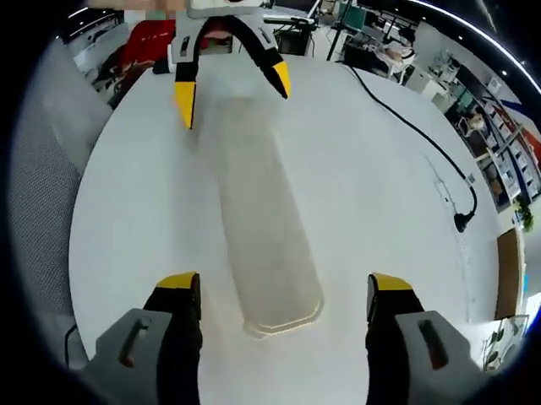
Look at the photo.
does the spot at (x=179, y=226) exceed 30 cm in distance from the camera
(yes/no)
no
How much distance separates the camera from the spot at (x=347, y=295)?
Maybe 5.2 in.
